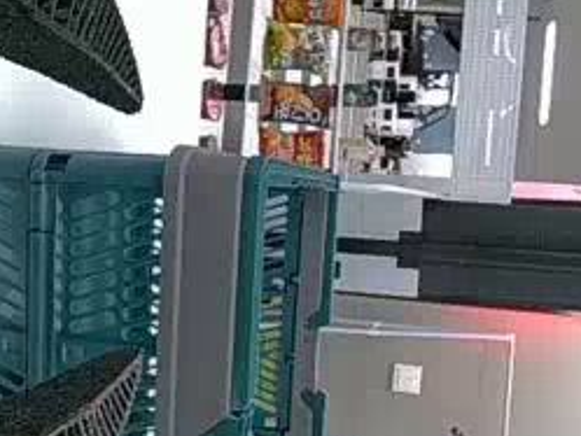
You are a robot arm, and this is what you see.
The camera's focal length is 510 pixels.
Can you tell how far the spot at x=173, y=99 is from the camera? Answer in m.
0.7 m

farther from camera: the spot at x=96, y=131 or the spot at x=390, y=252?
the spot at x=390, y=252

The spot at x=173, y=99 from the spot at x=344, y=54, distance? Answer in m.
0.8 m

